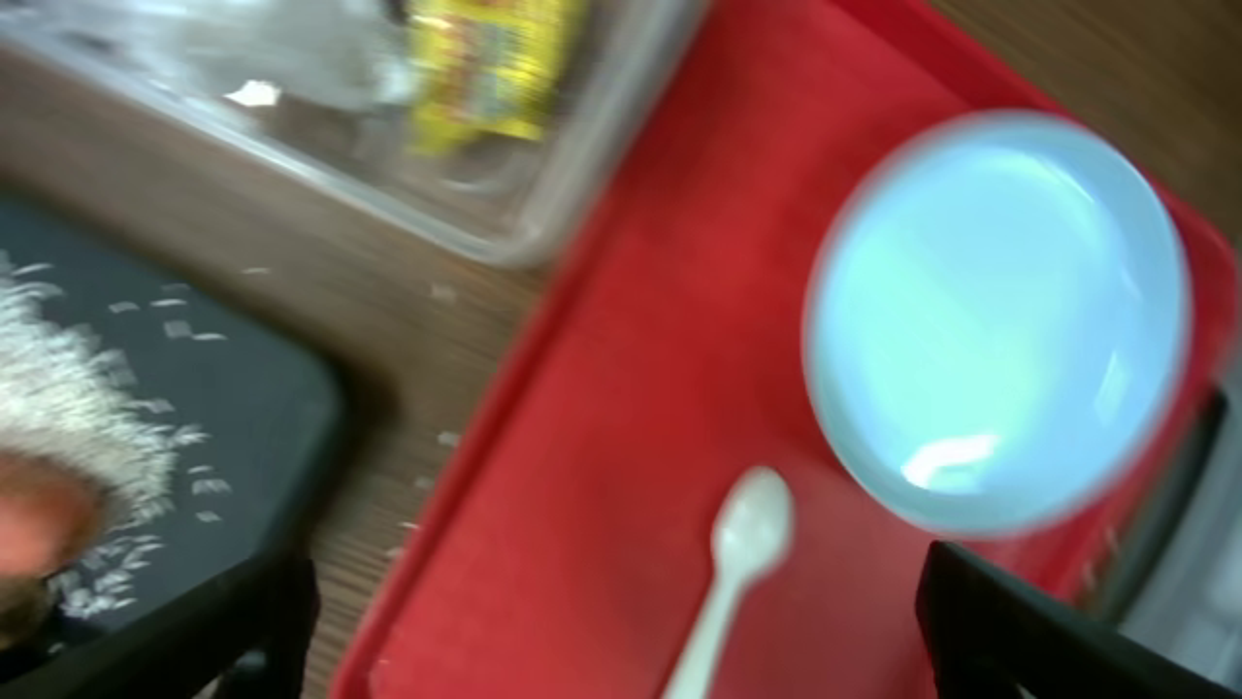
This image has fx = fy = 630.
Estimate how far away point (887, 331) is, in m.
0.293
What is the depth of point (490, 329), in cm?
27.0
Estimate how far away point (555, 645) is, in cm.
29.1
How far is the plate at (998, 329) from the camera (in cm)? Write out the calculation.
Physical span ≈ 18.6 cm
Opposite edges: (868, 490), (1122, 157)
Apparent span = √((1122 − 868)² + (490 − 157)²) = 419 px
Depth = focal length × physical span / apparent span = 630 × 18.6 / 419 = 28.0 cm
